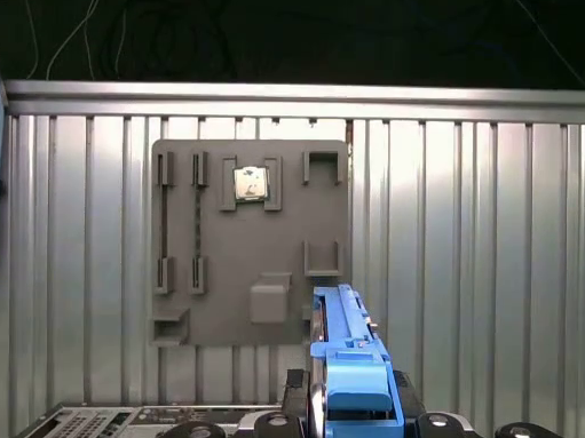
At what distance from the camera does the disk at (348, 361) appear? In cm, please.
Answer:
The camera is 12.8cm from the disk at (348, 361).
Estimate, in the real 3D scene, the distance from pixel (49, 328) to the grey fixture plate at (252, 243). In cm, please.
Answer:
I get 23.8cm.
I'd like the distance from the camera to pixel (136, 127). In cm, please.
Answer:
It's roughly 49.5cm from the lens.
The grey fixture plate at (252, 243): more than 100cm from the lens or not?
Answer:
No
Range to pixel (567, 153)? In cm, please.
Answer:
It's 48.4cm away.
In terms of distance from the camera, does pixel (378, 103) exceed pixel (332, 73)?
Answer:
No
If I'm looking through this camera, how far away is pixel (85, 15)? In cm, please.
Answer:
About 135.0cm.
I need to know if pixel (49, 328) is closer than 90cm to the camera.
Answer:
Yes
